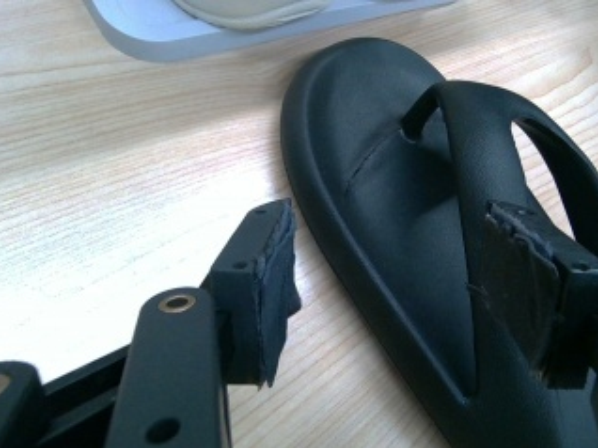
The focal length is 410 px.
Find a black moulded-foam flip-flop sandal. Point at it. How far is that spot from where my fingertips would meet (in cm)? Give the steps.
Where the fingertips would meet: at (384, 233), depth ≈ 11.2 cm
Black moulded-foam flip-flop sandal: at (401, 157), depth ≈ 19.4 cm
Forward = object depth - fingertip depth = 19.4 - 11.2 = 8.2 cm
Right of the fingertips ≈ 1.5 cm
Down from the fingertips ≈ -3.5 cm
Straight-line distance = √(forward² + right² + down²) = √(8.2² + 1.5² + (-3.5)²) = 9.0 cm
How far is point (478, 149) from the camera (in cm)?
15.4
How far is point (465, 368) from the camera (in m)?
0.148
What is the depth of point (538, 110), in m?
0.175
